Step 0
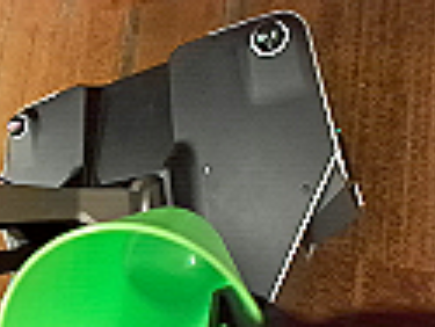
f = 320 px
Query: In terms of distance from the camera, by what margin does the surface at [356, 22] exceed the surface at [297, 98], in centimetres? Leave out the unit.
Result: 25.3
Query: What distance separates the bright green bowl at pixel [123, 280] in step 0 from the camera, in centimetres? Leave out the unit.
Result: 17.3
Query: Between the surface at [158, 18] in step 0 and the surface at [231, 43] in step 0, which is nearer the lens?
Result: surface at [231, 43] in step 0
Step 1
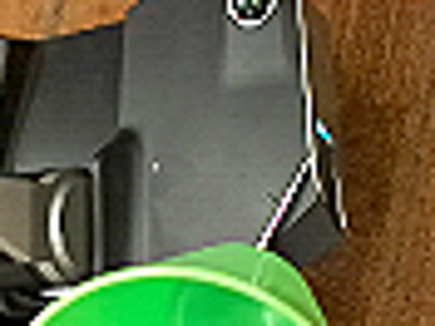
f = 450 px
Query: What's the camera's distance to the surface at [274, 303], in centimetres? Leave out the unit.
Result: 14.8
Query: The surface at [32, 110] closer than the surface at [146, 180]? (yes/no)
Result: no
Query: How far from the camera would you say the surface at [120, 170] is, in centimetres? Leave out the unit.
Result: 50.5
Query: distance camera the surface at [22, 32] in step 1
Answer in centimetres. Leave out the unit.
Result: 103.5
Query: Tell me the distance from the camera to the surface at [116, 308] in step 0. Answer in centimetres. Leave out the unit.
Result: 16.8
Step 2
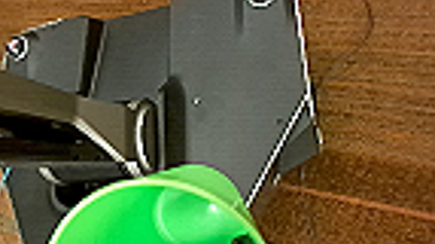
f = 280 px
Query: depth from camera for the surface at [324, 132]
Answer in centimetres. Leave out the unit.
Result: 68.4
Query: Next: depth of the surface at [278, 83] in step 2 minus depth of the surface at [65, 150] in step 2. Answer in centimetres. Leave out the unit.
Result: 13.4
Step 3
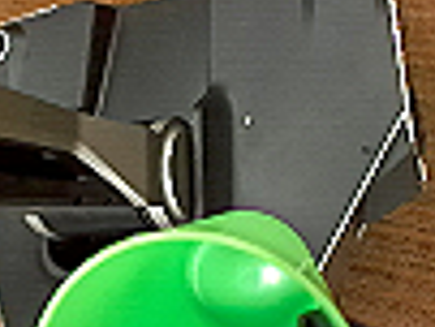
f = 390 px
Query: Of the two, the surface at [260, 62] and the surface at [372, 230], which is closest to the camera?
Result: surface at [260, 62]
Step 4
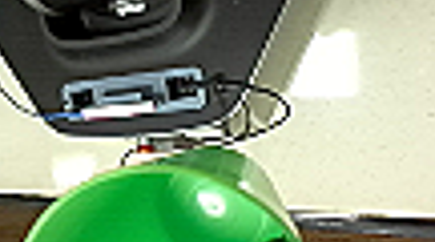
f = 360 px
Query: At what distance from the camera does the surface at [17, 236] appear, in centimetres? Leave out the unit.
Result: 108.0
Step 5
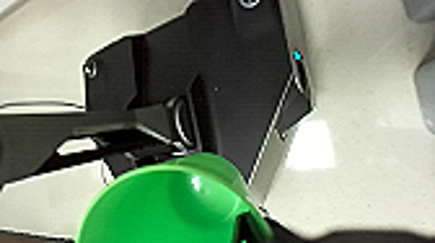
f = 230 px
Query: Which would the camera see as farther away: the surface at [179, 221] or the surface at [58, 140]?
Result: surface at [58, 140]
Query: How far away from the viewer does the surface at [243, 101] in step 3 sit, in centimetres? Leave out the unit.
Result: 46.0
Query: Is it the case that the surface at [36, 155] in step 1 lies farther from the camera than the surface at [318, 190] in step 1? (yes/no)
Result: yes
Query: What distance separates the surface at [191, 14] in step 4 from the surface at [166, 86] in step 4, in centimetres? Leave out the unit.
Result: 9.5
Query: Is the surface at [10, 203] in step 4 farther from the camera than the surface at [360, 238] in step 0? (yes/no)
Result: yes
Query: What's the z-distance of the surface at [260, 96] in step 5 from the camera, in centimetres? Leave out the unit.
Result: 48.3
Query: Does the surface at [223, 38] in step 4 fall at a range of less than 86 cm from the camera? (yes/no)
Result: yes
